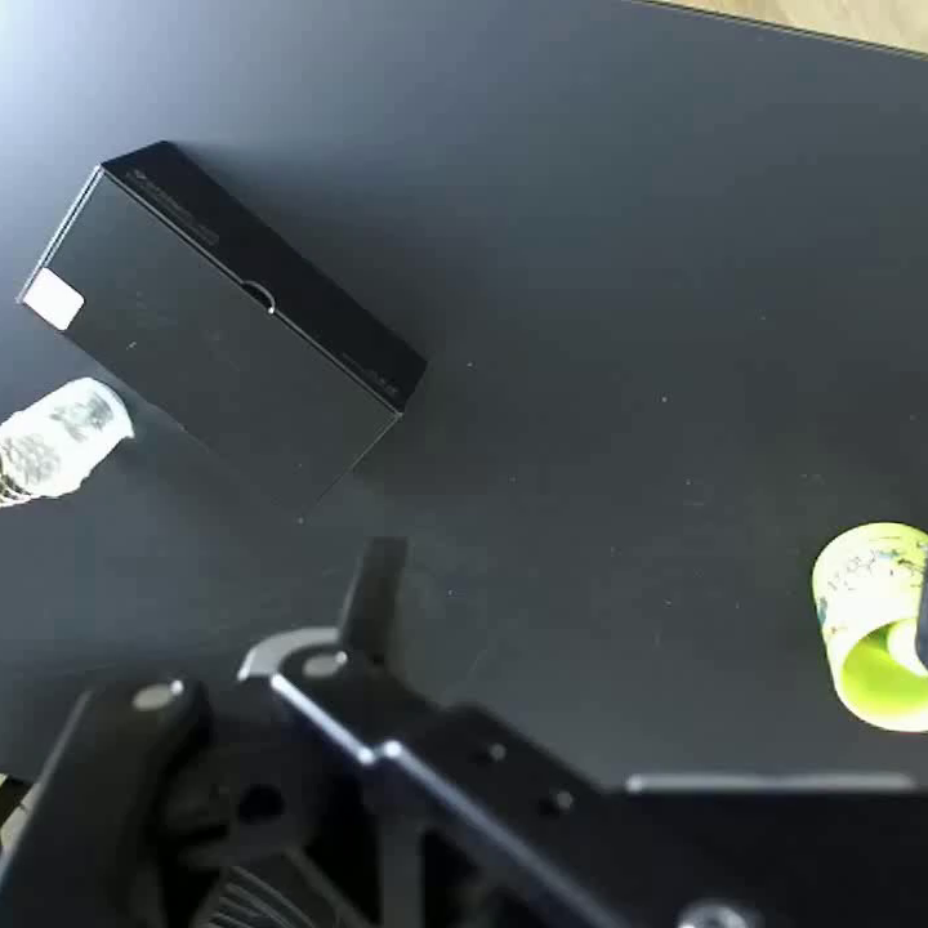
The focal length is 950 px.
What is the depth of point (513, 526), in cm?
63.8
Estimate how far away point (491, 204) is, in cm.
53.7
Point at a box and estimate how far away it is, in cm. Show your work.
Pixel: (169, 285)
Edge pixels: (74, 205), (374, 442)
Size in pixels = sqrt((374 - 74)^2 + (442 - 205)^2) = 382 px
Real size: about 19.9 cm
Depth = focal length * real size / size in pixels = 950 * 19.9 / 382 = 49.5 cm
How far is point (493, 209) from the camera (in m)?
0.538
